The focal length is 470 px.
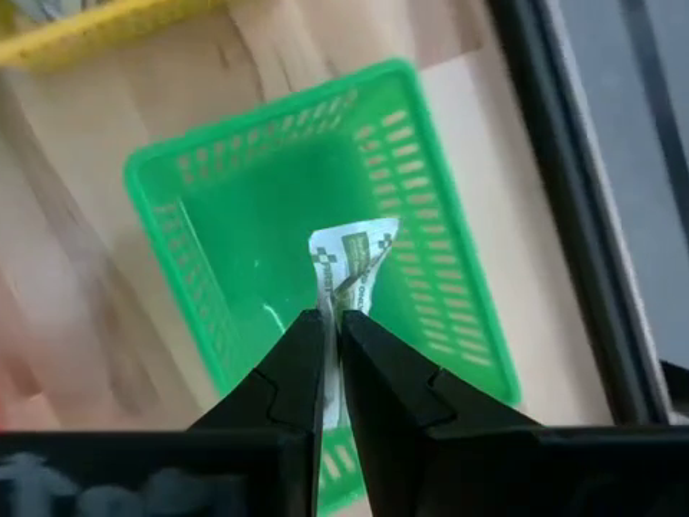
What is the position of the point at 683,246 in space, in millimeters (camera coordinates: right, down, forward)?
(707, -26, 1045)

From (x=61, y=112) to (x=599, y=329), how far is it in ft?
1.015

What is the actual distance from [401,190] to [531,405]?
0.525 ft

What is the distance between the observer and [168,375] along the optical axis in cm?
21.3

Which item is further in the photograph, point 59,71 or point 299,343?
point 59,71

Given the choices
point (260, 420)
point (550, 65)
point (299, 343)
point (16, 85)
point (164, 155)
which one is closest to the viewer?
point (260, 420)

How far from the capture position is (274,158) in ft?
0.723

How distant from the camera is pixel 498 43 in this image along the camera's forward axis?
0.856 feet

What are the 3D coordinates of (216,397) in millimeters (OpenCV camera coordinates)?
(-63, 67, 221)

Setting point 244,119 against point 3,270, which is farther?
point 3,270

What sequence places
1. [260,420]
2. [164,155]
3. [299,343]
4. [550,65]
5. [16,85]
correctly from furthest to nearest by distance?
[550,65] → [16,85] → [164,155] → [299,343] → [260,420]

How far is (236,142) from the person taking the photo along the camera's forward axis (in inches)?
7.09

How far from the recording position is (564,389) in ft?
0.954

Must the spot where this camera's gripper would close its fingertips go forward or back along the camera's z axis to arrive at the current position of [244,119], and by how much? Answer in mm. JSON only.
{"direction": "forward", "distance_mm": 55}

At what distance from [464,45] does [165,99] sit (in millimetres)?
157

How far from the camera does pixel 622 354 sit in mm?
291

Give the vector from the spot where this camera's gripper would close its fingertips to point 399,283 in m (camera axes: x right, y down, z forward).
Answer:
(0.028, -0.005, 0.137)

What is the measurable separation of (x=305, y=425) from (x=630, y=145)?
1084 mm

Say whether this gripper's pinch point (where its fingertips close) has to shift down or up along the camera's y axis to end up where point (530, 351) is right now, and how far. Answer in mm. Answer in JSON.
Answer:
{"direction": "down", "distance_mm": 35}

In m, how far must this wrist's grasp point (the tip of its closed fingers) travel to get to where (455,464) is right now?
0.057

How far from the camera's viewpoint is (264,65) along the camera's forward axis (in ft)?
0.713

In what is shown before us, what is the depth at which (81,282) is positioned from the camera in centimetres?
19.6

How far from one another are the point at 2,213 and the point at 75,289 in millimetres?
44

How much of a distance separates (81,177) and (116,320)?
0.215 feet

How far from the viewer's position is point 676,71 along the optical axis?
973 millimetres

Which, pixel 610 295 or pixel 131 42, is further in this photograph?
pixel 610 295

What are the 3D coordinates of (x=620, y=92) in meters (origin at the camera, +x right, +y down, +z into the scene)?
(0.521, -0.315, 0.935)
